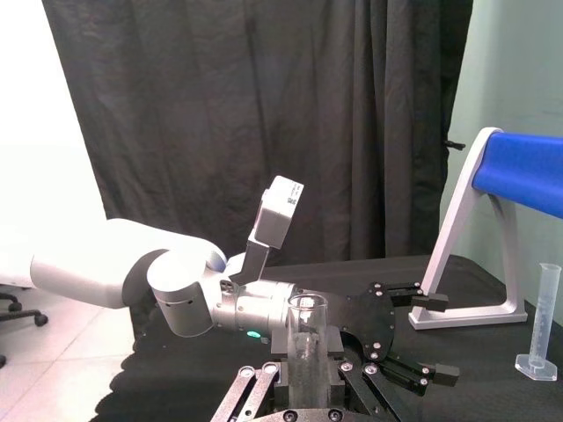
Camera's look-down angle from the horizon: 16°
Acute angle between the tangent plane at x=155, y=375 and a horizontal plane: 0°
